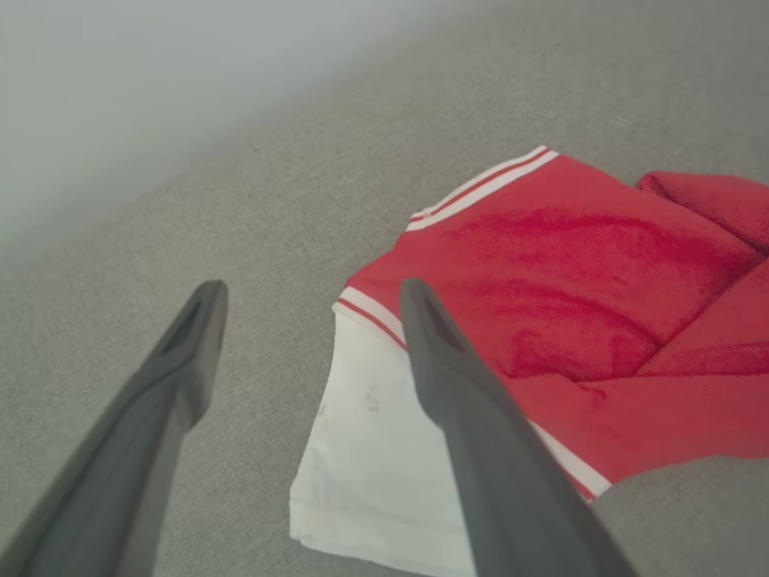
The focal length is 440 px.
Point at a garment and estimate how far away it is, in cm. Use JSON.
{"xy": [674, 305], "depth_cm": 22.5}
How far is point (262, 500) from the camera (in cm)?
24.0
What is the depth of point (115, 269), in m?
0.346
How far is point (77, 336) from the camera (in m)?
0.318
